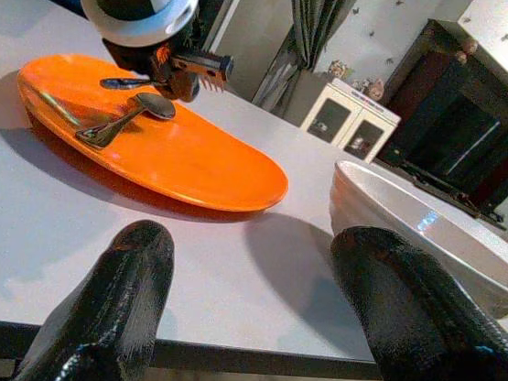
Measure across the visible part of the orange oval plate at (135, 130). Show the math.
Real size ≈ 19.7 cm
Edge pixels: (26, 65), (263, 208)
Size in pixels = sqrt((263 - 26)^2 + (208 - 65)^2) = 277 px
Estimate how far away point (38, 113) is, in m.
0.203
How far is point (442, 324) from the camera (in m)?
0.062
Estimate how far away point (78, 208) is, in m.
0.181
